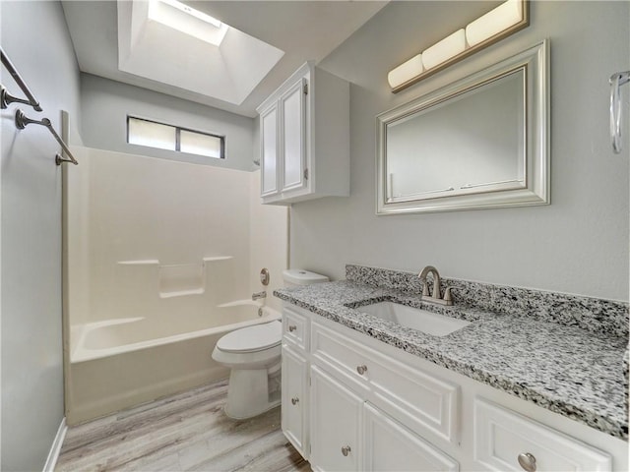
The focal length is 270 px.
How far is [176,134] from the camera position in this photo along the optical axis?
3252mm

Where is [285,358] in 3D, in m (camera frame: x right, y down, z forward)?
(-0.16, 0.66, 1.43)

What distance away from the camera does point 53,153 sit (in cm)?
161

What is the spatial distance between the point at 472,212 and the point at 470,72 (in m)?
0.62

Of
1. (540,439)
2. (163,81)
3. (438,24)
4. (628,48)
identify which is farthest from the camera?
(163,81)

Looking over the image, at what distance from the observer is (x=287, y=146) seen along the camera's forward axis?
1.81m

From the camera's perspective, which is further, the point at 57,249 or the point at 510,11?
the point at 57,249

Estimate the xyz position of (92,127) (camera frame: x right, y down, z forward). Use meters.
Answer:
(-2.26, -1.10, 2.71)

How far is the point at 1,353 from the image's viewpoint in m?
0.92

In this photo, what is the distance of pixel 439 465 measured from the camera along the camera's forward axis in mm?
734

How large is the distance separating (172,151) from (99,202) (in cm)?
105

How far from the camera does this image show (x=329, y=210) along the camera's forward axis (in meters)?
1.94

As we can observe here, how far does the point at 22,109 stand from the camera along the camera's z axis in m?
1.16

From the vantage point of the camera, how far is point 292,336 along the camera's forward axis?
1.39 m

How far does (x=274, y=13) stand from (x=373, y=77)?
71 centimetres

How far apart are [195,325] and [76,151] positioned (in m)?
1.92

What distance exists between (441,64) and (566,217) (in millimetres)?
851

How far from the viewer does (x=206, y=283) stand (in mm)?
2969

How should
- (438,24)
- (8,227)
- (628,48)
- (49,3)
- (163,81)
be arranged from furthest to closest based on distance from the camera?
(163,81), (49,3), (438,24), (8,227), (628,48)

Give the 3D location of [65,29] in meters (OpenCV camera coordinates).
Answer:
(-1.83, -1.52, 1.96)

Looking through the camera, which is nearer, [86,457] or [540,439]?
[540,439]

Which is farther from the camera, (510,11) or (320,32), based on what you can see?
(320,32)

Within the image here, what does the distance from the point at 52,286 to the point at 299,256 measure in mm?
1574
